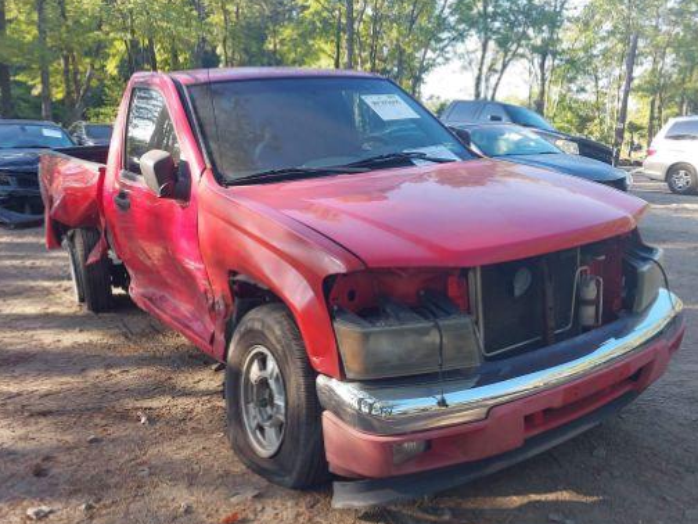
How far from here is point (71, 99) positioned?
39797mm

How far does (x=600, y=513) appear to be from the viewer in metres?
3.08

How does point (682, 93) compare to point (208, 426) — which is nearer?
point (208, 426)

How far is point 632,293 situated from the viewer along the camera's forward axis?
3584mm

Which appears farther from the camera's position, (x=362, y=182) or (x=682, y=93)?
(x=682, y=93)

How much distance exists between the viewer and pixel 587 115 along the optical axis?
4866 cm

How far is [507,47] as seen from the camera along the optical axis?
35992mm

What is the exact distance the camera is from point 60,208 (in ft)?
19.6

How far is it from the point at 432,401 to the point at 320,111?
7.13ft

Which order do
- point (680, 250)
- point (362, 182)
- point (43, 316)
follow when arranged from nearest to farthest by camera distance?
point (362, 182) < point (43, 316) < point (680, 250)

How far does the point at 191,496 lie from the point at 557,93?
49573mm

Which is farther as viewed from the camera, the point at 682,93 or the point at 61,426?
the point at 682,93

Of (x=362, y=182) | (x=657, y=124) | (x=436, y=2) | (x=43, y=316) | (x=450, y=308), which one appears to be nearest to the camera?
(x=450, y=308)

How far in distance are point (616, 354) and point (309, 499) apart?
1554mm

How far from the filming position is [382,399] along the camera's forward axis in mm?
2674

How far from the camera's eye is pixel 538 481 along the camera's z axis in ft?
11.0

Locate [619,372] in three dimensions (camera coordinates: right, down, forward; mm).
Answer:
(1230, 500, 3159)

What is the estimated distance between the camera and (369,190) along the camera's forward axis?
345 cm

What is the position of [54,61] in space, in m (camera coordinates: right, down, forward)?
(-10.91, -7.42, 26.70)

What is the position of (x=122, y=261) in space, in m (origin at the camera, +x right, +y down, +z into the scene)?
(-1.70, 0.00, 5.36)

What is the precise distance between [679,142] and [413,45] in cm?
2006

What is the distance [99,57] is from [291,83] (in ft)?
109

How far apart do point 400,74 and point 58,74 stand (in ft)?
61.1
